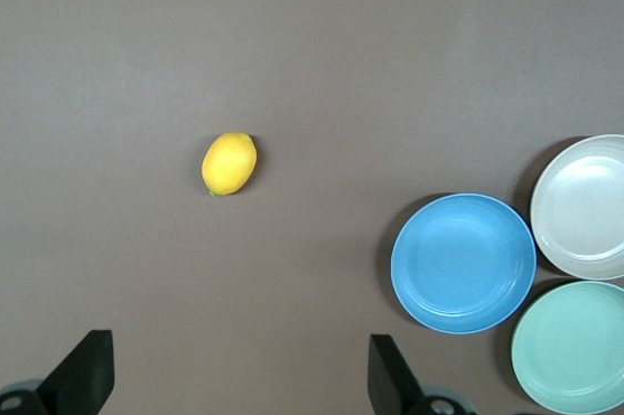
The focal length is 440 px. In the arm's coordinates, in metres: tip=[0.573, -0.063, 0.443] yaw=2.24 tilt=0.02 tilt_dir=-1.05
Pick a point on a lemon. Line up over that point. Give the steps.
Lemon: pixel (229, 161)
Where the gripper would land: (268, 209)
Offset right in the picture ≈ -0.046 m
Offset up in the picture ≈ 0.068 m
Picture right, in the arm's axes = (cos(yaw), sin(yaw)) = (cos(2.24), sin(2.24)) = (-0.620, 0.784)
Picture up, in the arm's axes = (-sin(yaw), cos(yaw)) = (-0.784, -0.620)
Move = offset right × picture right + offset up × picture up = -0.046 × (-0.620, 0.784) + 0.068 × (-0.784, -0.620) = (-0.025, -0.078) m
Goal = tip + move = (0.573, -0.063) + (-0.025, -0.078) = (0.548, -0.141) m
Length of the move = √((-0.025)² + (-0.078)²) = 0.082 m
Lined up before the move (within 0.02 m)? 0.082 ≥ 0.02, so no
